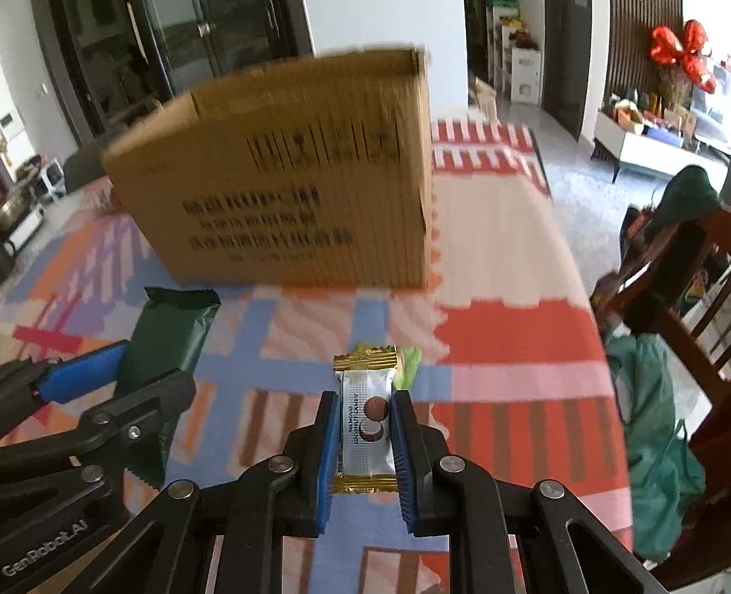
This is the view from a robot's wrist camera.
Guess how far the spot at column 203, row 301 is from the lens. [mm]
134 mm.
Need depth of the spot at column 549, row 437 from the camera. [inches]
6.1 in.
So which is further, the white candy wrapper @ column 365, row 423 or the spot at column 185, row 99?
The spot at column 185, row 99.
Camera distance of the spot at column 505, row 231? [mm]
274 mm.
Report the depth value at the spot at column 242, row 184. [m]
0.184 m.
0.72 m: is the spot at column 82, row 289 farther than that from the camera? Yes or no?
No.
